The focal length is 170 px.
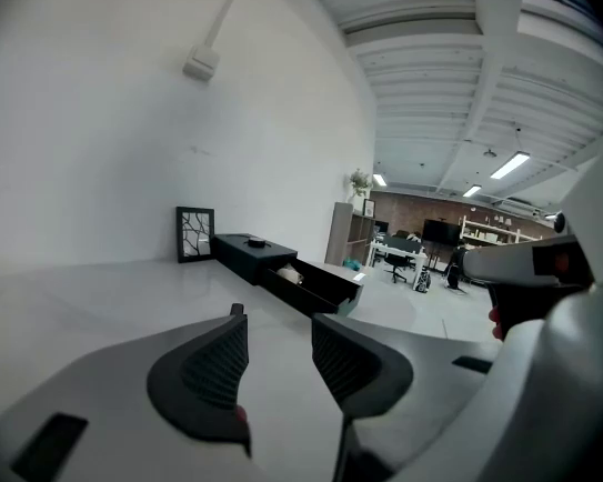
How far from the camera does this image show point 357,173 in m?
1.113

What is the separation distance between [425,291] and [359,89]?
3.616 metres

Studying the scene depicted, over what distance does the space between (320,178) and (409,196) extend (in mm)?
4540

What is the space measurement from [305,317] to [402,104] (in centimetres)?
276.4

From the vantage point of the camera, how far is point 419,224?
4210 millimetres

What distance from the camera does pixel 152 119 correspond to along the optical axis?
9.99 inches

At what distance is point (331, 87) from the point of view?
822 millimetres

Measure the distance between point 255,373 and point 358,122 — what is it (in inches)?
66.38

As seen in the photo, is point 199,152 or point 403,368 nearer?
point 403,368

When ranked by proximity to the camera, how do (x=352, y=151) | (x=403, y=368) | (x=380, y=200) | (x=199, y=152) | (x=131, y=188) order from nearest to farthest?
(x=403, y=368) < (x=131, y=188) < (x=199, y=152) < (x=352, y=151) < (x=380, y=200)

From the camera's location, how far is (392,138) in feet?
8.529

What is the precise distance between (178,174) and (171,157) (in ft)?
0.163

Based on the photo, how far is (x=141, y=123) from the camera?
0.778ft

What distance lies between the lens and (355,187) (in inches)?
46.15

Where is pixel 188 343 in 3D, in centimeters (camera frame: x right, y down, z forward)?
(-4.8, 4.5, 5.7)

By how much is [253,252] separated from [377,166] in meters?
4.528

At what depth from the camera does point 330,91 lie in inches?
32.39

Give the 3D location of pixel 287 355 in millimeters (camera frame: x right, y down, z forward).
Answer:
(-16, 148, 193)

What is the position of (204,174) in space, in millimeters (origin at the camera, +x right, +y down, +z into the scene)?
(-271, -188, 410)

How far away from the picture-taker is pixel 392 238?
334.1 centimetres

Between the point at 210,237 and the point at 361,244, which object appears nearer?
the point at 210,237

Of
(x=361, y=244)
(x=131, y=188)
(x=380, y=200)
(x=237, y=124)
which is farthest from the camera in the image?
(x=380, y=200)

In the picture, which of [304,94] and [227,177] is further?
[304,94]
